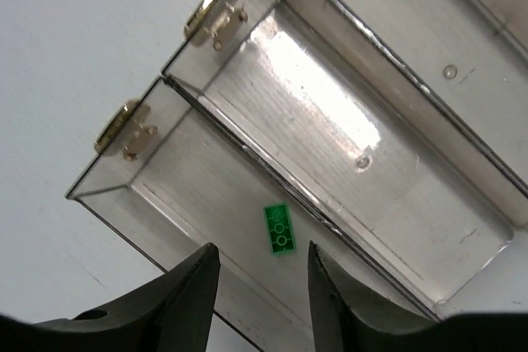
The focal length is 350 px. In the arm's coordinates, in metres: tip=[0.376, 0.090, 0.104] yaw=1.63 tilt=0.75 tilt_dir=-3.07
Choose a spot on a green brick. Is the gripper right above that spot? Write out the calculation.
Green brick: pixel (280, 232)
Going straight down, the gripper lands at: (270, 220)
Gap right in the image ≈ 0.008 m
Gap up in the image ≈ -0.007 m
Image right, in the arm's axes = (cos(yaw), sin(yaw)) = (cos(1.63), sin(1.63)) = (-0.059, 0.998)
Image up, in the arm's axes = (-sin(yaw), cos(yaw)) = (-0.998, -0.059)
Move = gap right * image right + gap up * image up = 0.008 * (-0.059, 0.998) + (-0.007) * (-0.998, -0.059) = (0.007, 0.008) m
New position = tip + move = (0.376, 0.090) + (0.007, 0.008) = (0.383, 0.098) m
Length of the move = sqrt(0.007^2 + 0.008^2) = 0.011 m
Lined up (within 0.02 m)? 0.011 < 0.02, so yes
